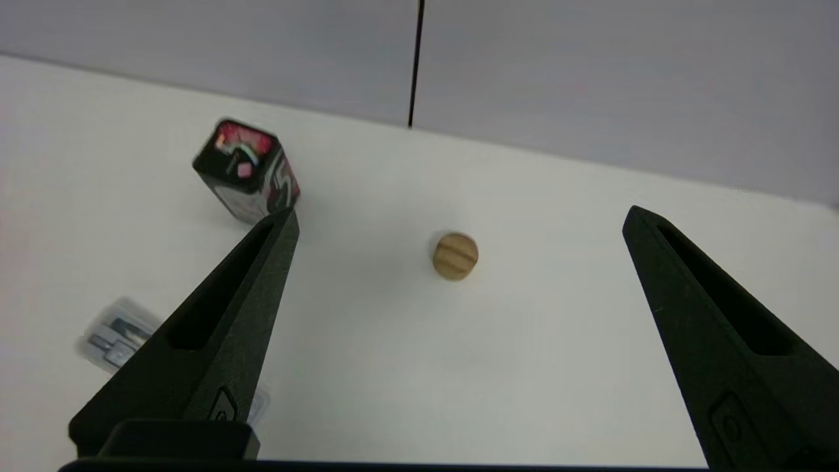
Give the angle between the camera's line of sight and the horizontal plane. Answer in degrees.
68°
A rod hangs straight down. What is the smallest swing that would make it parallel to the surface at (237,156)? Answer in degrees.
88°
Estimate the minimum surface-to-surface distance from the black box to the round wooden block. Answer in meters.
0.112 m
